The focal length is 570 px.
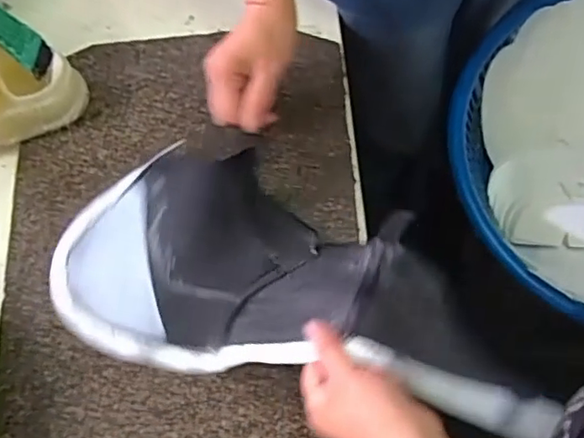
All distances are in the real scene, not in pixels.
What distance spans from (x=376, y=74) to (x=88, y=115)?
14.08 inches

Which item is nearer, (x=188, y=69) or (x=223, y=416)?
(x=223, y=416)

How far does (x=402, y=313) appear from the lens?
1.508 feet

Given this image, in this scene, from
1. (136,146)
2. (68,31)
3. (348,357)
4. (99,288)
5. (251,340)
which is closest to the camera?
(348,357)

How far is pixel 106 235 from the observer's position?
551 millimetres

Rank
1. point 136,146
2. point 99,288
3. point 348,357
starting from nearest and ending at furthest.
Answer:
point 348,357 → point 99,288 → point 136,146

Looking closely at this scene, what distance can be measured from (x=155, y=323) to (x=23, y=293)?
0.447ft

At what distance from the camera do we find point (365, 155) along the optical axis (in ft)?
2.911

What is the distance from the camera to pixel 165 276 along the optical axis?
54.3 cm

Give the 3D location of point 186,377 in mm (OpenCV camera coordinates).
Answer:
(-93, 141, 497)

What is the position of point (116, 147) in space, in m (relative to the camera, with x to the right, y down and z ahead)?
(-0.182, -0.071, 0.614)

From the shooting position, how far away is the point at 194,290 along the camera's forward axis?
52.2 cm

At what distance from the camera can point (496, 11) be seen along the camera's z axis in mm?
813

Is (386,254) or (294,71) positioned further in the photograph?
(294,71)

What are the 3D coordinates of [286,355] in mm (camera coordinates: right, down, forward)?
(-4, 109, 445)

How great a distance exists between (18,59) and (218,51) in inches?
7.93

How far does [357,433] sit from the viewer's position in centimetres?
37.8

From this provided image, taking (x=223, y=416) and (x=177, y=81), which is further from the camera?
(x=177, y=81)

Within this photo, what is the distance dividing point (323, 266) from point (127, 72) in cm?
32.1

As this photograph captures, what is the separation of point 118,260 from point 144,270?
2.7 cm

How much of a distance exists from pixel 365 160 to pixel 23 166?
48.0 cm

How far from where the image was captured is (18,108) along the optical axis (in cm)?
59.6

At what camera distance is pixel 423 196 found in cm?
90.2
